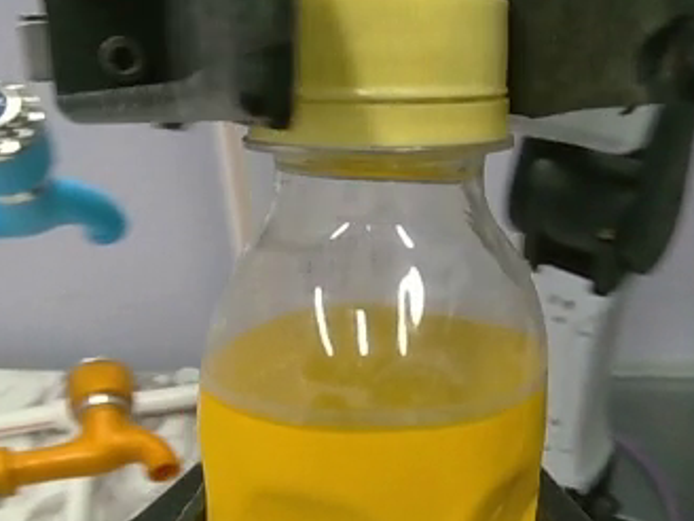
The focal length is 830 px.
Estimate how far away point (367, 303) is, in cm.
9.4
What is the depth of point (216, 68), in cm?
6.9
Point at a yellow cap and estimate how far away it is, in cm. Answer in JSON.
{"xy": [400, 51], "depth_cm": 8.7}
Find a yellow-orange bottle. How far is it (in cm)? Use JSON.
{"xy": [373, 369], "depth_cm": 9.3}
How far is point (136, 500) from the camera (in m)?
0.812
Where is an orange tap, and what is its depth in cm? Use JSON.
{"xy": [100, 388], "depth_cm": 46.6}
